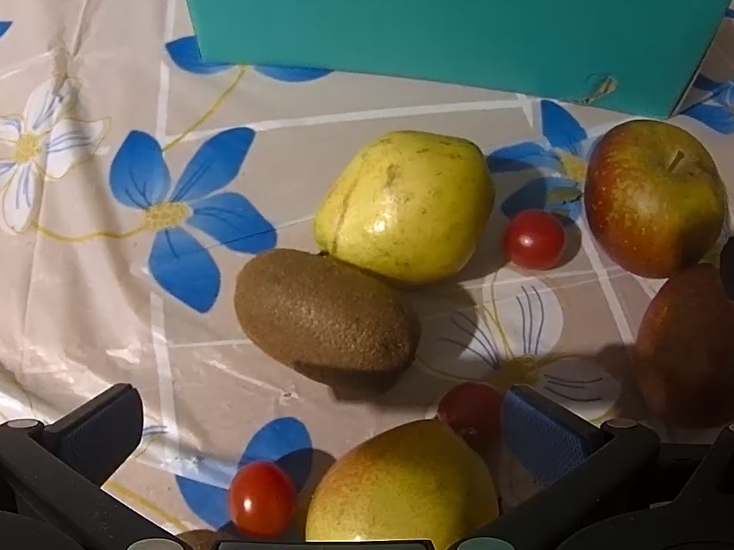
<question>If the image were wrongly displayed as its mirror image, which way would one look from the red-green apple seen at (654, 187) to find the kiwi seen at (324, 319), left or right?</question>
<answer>Right.</answer>
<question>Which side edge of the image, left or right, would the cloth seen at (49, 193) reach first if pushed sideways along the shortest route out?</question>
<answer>Left.</answer>
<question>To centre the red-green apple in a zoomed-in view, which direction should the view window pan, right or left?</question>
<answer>Right.</answer>
